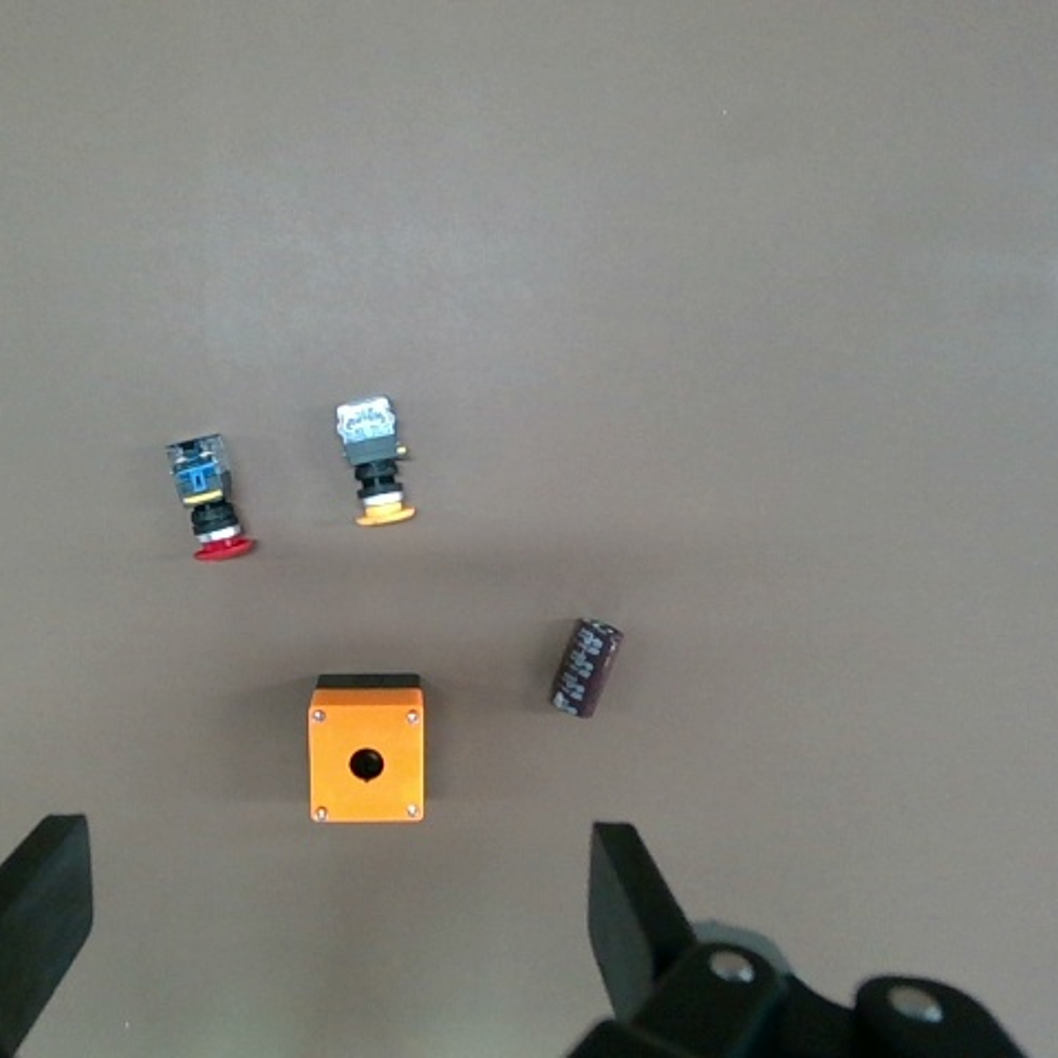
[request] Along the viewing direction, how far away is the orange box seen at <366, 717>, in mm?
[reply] around 538 millimetres
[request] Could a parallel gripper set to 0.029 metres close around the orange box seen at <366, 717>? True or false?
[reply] false
